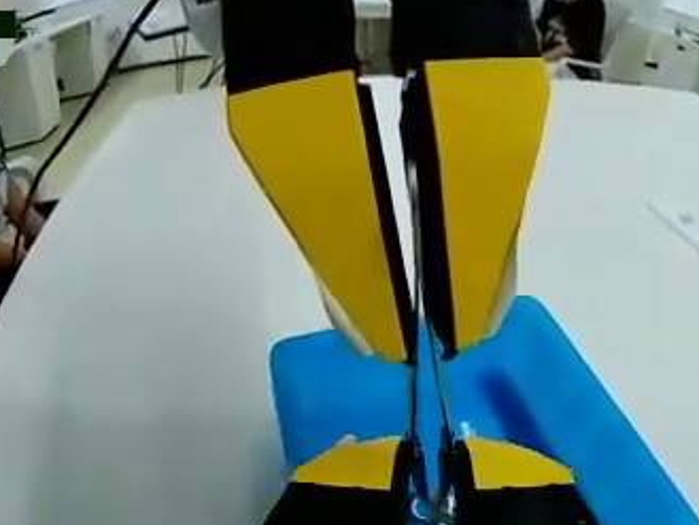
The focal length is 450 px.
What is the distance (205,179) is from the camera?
40.7cm

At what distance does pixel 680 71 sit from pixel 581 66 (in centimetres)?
121.0

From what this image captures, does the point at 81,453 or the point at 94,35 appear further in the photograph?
the point at 94,35

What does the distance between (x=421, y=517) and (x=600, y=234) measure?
268 millimetres

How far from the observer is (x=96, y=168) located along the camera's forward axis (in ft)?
1.462

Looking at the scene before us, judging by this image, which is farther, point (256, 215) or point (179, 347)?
point (256, 215)

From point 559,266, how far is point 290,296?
18.5 centimetres

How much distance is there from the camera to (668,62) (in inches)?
92.19

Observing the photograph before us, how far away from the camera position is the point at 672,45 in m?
2.261

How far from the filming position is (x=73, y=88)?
340.9 cm

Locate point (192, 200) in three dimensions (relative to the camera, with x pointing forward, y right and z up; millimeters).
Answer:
(377, -140, 51)

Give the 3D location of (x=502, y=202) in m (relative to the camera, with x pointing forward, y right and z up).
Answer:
(0.065, 0.023, 0.009)

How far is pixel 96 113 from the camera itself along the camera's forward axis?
3.054 m

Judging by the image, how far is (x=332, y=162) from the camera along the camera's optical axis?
0.211 ft

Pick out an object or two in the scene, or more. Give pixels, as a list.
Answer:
- tweezers [415, 402]

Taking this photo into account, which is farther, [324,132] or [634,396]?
[634,396]

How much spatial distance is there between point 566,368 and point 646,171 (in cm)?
37.9

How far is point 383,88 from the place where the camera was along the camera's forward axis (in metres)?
0.631
